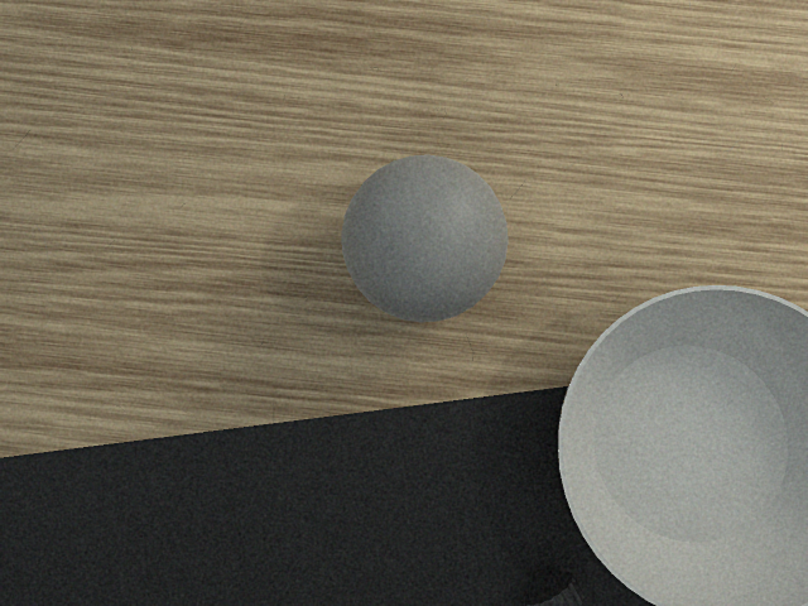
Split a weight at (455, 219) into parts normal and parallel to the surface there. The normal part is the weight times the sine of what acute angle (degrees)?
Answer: ~70°.
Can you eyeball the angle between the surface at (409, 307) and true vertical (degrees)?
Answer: ~25°.
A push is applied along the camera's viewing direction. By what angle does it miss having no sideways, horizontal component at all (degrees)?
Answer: ~6°.
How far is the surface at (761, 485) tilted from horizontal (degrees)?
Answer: ~0°.
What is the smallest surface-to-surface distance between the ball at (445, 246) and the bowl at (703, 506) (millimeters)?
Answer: ~44mm.
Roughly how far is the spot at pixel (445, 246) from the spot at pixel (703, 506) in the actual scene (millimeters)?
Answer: ~159mm.
